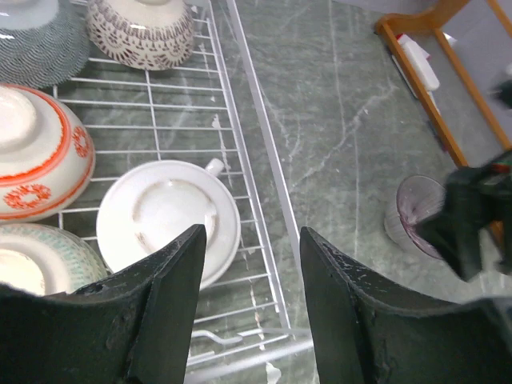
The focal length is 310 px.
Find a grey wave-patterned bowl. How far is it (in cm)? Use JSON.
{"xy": [32, 36], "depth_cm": 25.2}
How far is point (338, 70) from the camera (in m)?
0.52
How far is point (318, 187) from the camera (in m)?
0.41
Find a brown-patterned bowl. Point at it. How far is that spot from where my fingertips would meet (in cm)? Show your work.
Where the fingertips would meet: at (257, 233), depth ≈ 14.9 cm
Brown-patterned bowl: at (145, 33), depth ≈ 30.0 cm
Ahead = object depth - fingertip depth = 30.0 - 14.9 = 15.1 cm
Right of the fingertips ≈ -10.8 cm
Down from the fingertips ≈ -17.4 cm
Total distance = √(ahead² + right² + down²) = √(15.1² + (-10.8)² + (-17.4)²) = 25.4 cm
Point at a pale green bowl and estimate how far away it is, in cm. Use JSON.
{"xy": [42, 266], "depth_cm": 18.6}
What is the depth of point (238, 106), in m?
0.41
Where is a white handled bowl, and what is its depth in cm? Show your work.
Location: (172, 217)
Opposite edges: (96, 226), (240, 224)
Size in the image = √((240 - 96)² + (226 - 224)²) = 144 px
Physical size ≈ 10.6 cm
Distance from the camera = focal length · physical size / size in the image = 310 · 10.6 / 144 = 22.8 cm
